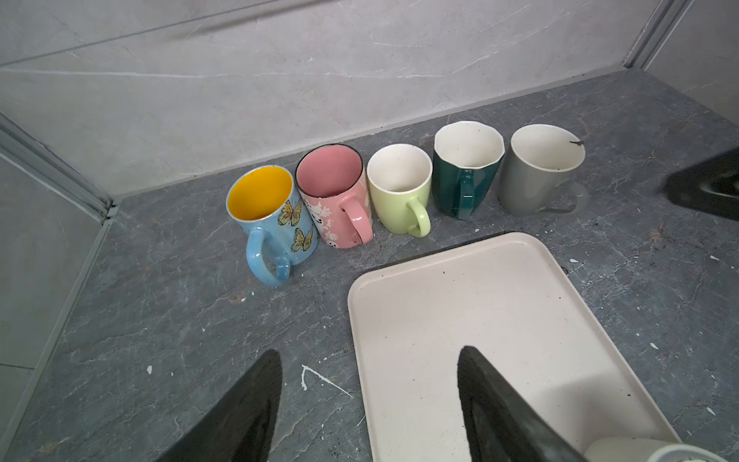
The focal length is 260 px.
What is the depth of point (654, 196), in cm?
37.5
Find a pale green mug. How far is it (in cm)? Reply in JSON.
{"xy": [398, 167], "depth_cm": 36.3}
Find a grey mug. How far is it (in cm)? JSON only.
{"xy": [545, 154], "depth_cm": 33.7}
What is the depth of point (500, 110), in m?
0.523
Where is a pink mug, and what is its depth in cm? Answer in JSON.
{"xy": [329, 172], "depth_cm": 35.6}
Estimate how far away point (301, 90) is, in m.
0.489
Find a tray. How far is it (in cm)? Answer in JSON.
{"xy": [491, 295], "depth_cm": 32.5}
